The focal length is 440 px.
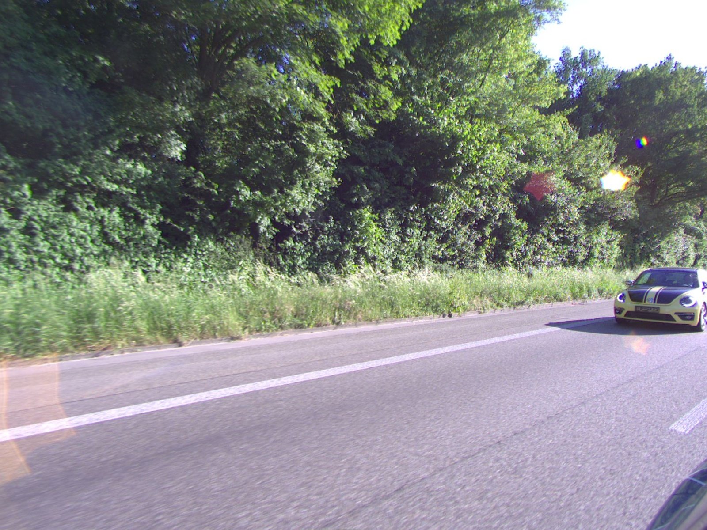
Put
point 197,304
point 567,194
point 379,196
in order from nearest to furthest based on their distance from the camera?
point 197,304
point 379,196
point 567,194

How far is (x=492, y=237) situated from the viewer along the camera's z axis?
840 inches

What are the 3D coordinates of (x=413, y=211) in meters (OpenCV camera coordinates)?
(2.34, -2.01, 17.16)

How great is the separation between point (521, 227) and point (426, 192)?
6.13m

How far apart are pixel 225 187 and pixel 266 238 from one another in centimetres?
202

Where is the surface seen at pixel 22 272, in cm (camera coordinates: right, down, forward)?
(-673, 15, 884)

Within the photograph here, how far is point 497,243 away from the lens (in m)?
21.2

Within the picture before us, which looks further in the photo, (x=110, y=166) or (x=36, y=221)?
(x=110, y=166)

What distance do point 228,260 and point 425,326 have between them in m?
5.76

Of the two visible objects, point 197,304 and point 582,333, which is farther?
point 582,333

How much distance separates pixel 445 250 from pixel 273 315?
1062 cm

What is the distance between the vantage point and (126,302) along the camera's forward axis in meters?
7.07

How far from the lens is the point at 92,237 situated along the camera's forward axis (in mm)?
9872

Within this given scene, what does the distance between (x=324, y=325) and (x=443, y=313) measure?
167 inches

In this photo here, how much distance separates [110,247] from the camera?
34.0 feet

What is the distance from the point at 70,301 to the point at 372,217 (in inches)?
379

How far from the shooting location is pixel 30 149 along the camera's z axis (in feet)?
32.8

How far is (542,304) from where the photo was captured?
16.2 metres

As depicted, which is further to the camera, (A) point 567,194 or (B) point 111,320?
(A) point 567,194

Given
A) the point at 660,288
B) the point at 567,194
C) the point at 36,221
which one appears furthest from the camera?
the point at 567,194

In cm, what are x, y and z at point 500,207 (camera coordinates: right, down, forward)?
(694, -260, 2069)

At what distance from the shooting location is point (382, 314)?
11.0 m

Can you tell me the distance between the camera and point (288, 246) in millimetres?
14952
